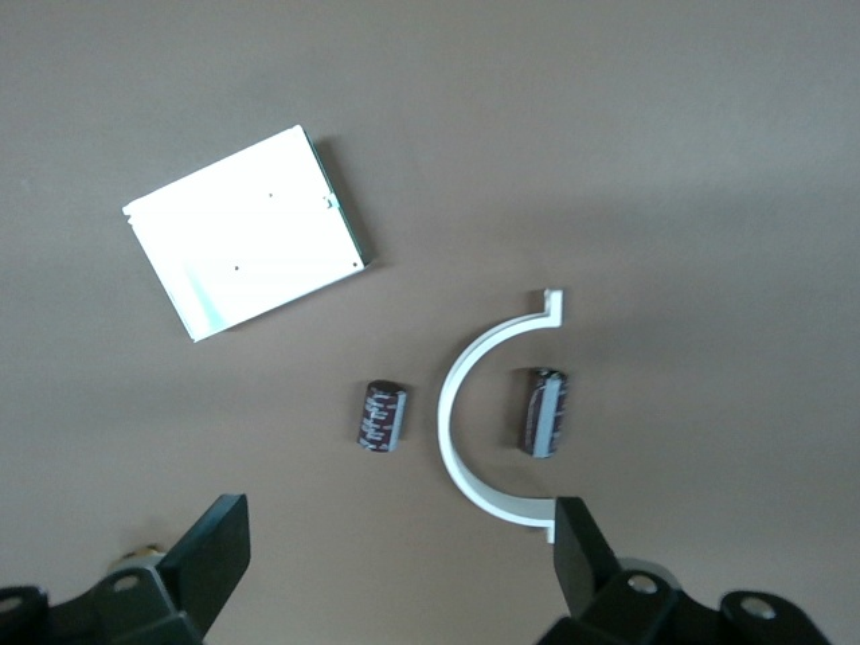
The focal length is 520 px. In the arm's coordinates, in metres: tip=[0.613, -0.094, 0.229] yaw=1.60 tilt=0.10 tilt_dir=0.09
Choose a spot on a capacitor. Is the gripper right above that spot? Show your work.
Capacitor: pixel (383, 397)
Going straight down, the gripper lands at: (418, 353)
Offset right in the image ≈ -0.026 m
Offset up in the image ≈ -0.025 m
Image right, in the arm's axes = (cos(yaw), sin(yaw)) = (cos(1.60), sin(1.60)) = (-0.029, 1.000)
Image up, in the arm's axes = (-sin(yaw), cos(yaw)) = (-1.000, -0.029)
Move = offset right * image right + offset up * image up = -0.026 * (-0.029, 1.000) + (-0.025) * (-1.000, -0.029) = (0.026, -0.025) m
New position = tip + move = (0.613, -0.094) + (0.026, -0.025) = (0.639, -0.119) m
Distance to move = sqrt(0.026^2 + (-0.025)^2) = 0.036 m
Lined up (within 0.02 m)? 0.036 >= 0.02, so no
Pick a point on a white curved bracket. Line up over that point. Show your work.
White curved bracket: pixel (527, 511)
Going straight down, the gripper lands at: (418, 353)
Offset right in the image ≈ 0.082 m
Offset up in the image ≈ -0.126 m
Image right, in the arm's axes = (cos(yaw), sin(yaw)) = (cos(1.60), sin(1.60)) = (-0.029, 1.000)
Image up, in the arm's axes = (-sin(yaw), cos(yaw)) = (-1.000, -0.029)
Move = offset right * image right + offset up * image up = 0.082 * (-0.029, 1.000) + (-0.126) * (-1.000, -0.029) = (0.124, 0.086) m
New position = tip + move = (0.613, -0.094) + (0.124, 0.086) = (0.737, -0.008) m
Distance to move = sqrt(0.124^2 + 0.086^2) = 0.151 m
Lined up before moving (within 0.02 m)? 0.151 >= 0.02, so no
